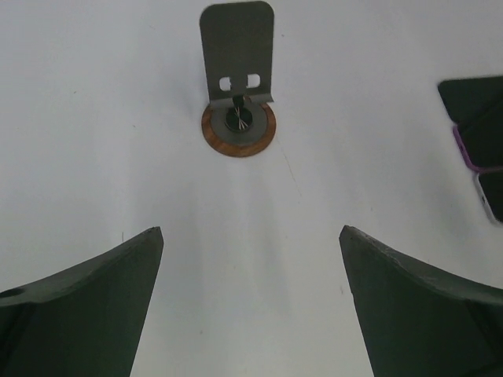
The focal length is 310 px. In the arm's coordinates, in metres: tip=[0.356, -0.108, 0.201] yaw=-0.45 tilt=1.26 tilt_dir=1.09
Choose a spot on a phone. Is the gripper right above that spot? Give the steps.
Phone: pixel (488, 182)
Spot straight below the gripper: (238, 274)
Gap right in the picture ≈ 0.322 m
Gap up in the picture ≈ 0.113 m
Picture right, in the arm's axes = (cos(yaw), sin(yaw)) = (cos(-0.45), sin(-0.45)) = (0.900, -0.435)
Picture up, in the arm's axes = (-sin(yaw), cos(yaw)) = (0.435, 0.900)
Move = gap right × picture right + gap up × picture up = 0.322 × (0.900, -0.435) + 0.113 × (0.435, 0.900) = (0.339, -0.038) m
New position = tip + move = (0.356, -0.108) + (0.339, -0.038) = (0.695, -0.146) m
Distance to move = √(0.339² + (-0.038)²) = 0.341 m
Lined up (within 0.02 m)? 0.341 ≥ 0.02, so no
